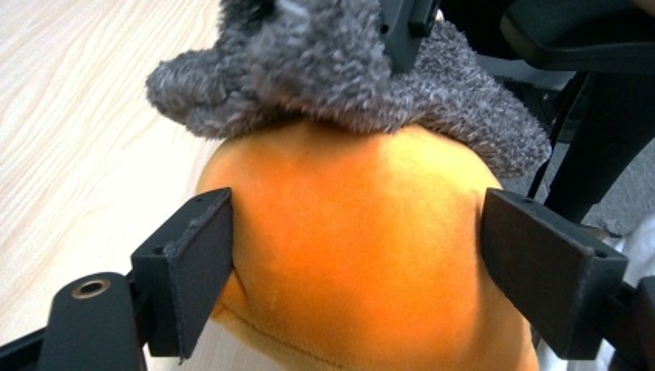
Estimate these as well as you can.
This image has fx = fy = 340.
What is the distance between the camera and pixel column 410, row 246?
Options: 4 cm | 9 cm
9 cm
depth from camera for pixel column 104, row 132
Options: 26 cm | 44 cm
26 cm
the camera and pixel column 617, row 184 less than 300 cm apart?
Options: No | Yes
Yes
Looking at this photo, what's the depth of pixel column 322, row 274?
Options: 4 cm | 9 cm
9 cm
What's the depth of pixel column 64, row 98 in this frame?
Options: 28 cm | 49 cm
28 cm
